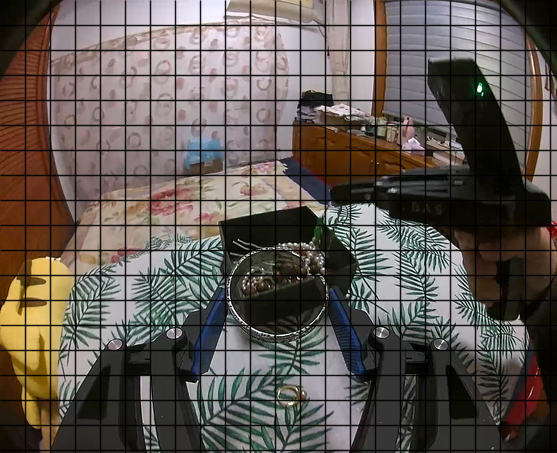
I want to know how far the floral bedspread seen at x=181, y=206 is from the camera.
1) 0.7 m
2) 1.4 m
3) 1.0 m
3) 1.0 m
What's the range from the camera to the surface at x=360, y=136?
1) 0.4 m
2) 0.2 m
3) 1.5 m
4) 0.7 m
3) 1.5 m
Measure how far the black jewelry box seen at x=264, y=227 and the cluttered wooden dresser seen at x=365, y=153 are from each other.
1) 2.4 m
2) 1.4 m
2) 1.4 m
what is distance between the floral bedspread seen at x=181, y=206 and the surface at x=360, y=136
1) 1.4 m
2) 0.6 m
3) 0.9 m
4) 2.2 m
1) 1.4 m
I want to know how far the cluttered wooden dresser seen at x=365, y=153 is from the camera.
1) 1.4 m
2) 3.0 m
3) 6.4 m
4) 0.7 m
1) 1.4 m
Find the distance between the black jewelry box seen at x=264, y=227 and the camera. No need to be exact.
0.3 m
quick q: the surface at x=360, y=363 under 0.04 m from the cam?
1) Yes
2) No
2) No
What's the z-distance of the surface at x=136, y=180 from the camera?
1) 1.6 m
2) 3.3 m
1) 1.6 m
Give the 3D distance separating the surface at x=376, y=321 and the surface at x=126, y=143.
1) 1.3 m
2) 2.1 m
2) 2.1 m
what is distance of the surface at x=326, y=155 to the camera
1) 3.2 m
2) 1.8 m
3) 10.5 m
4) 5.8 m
2) 1.8 m
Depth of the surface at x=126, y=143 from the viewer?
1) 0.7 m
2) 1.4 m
2) 1.4 m
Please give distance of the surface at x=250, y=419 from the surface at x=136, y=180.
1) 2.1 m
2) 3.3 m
1) 2.1 m
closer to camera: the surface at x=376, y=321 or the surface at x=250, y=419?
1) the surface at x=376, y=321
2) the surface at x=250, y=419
2) the surface at x=250, y=419
